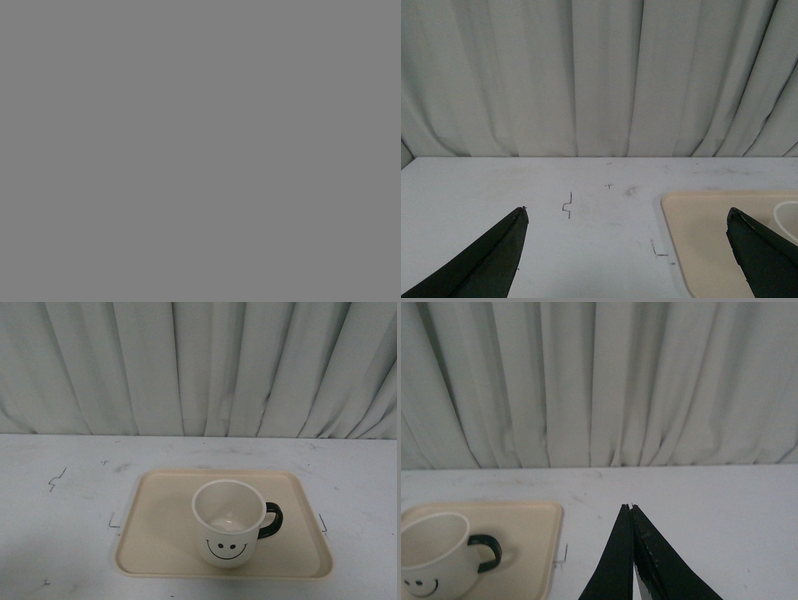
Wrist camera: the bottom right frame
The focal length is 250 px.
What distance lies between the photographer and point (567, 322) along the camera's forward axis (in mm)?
437

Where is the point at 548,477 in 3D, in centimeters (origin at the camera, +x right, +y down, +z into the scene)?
(-12.2, 6.4, 59.2)

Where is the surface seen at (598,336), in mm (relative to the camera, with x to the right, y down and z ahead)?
(-1, -205, 443)

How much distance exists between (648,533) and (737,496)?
53.1 cm

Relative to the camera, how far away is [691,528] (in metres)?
0.45

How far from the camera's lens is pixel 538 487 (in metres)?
0.56

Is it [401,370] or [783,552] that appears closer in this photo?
[783,552]

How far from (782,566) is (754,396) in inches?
12.78

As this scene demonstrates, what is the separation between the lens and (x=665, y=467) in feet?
2.06

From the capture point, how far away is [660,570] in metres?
0.06

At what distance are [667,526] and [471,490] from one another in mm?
426

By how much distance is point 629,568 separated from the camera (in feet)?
0.21

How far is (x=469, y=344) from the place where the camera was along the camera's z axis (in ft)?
1.43

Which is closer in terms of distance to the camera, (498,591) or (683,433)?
(498,591)

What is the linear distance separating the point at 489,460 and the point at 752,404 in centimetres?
61.9

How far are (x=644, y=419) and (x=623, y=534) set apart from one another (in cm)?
49.5

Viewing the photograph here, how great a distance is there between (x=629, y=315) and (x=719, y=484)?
40.7 centimetres

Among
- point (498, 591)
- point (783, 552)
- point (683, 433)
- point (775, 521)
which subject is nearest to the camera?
point (498, 591)

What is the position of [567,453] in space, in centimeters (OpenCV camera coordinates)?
(-7.6, 0.6, 59.6)

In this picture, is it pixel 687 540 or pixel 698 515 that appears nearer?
pixel 687 540

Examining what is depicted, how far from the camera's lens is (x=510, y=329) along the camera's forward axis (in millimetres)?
432

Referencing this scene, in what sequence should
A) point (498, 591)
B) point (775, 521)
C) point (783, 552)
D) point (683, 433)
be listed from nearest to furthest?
point (498, 591) → point (783, 552) → point (775, 521) → point (683, 433)

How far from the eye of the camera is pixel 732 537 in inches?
16.82
